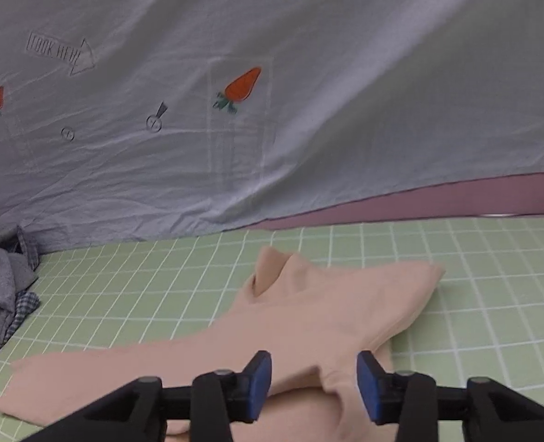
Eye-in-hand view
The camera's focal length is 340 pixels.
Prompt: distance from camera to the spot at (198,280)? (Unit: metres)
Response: About 0.396m.

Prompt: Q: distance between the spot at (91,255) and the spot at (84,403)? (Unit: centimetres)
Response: Looks like 31.5cm.

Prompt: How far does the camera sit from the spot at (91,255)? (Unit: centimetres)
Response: Depth: 52.5cm.

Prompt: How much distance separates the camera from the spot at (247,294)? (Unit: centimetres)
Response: The depth is 31.5cm.

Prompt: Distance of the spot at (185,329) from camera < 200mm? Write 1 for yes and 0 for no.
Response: 0

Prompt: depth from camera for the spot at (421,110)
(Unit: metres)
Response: It's about 0.386m away.

